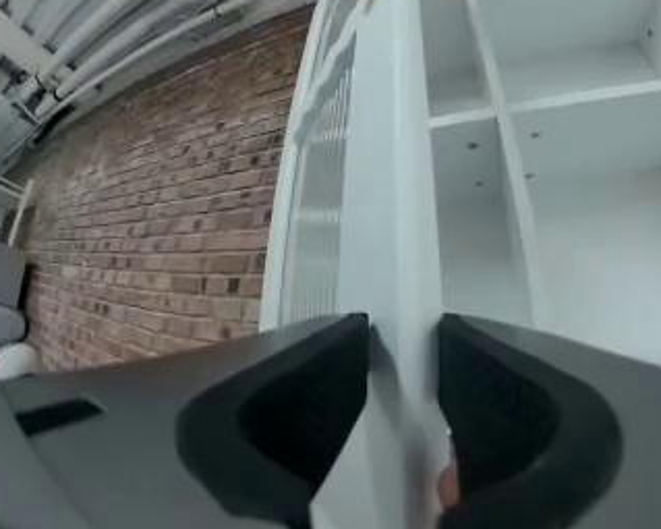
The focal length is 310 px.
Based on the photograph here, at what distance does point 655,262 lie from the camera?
1.093 ft

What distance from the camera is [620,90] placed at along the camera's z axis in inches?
8.26

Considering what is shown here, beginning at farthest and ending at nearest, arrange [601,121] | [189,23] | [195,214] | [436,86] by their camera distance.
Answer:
[189,23]
[195,214]
[436,86]
[601,121]

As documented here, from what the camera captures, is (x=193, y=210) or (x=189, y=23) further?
(x=189, y=23)

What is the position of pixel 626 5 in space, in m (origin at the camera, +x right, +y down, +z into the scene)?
(0.539, -0.449, 0.273)

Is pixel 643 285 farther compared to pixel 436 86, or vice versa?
pixel 436 86

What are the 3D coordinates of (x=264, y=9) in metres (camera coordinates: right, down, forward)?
(-0.355, -1.067, 1.089)

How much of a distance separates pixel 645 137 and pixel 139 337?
1300mm

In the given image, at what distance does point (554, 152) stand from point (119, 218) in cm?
144.1

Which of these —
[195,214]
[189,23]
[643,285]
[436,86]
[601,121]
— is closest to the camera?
[601,121]

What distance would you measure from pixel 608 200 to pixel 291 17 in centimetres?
128.7

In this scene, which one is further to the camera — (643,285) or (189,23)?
(189,23)

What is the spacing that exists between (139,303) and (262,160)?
60.8cm

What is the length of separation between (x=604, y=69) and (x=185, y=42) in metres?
1.795

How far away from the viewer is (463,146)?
33.5 centimetres

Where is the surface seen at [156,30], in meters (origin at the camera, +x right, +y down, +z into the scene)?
(-0.900, -1.013, 1.176)

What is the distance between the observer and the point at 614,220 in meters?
0.374

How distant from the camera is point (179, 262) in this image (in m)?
0.954

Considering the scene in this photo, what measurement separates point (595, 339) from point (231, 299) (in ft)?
2.540

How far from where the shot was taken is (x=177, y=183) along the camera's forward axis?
3.466 feet

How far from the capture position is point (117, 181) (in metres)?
1.300

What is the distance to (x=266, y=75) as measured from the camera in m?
0.986

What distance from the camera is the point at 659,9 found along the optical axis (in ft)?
0.766
